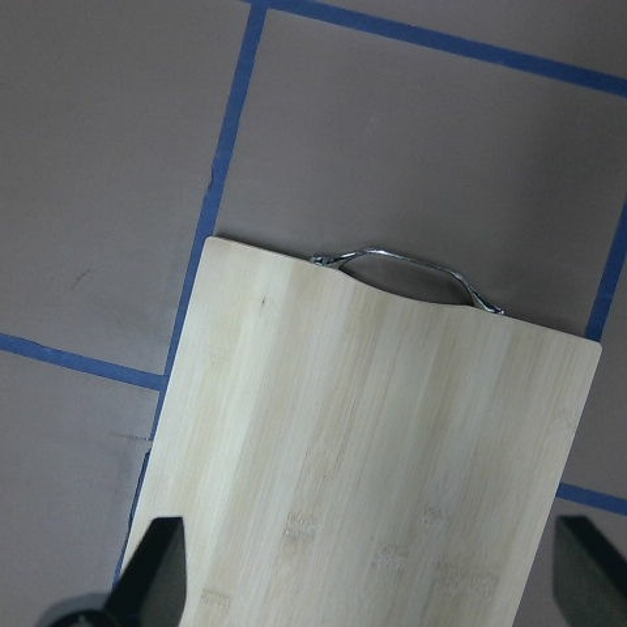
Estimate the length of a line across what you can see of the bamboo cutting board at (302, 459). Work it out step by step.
Actual span: about 23.7 cm
Endpoints: (160, 421), (544, 524)
Span in the image = sqrt((544 - 160)^2 + (524 - 421)^2) = 398 px
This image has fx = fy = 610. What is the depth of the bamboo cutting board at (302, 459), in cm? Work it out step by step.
Distance = focal length * actual span / span in the image = 610 * 23.7 / 398 = 36.3 cm
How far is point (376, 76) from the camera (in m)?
0.354
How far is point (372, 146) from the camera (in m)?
0.358
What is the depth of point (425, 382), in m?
0.355
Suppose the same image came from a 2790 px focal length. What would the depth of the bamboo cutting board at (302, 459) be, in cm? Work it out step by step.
Distance = focal length * actual span / span in the image = 2790 * 23.7 / 398 = 166.1 cm
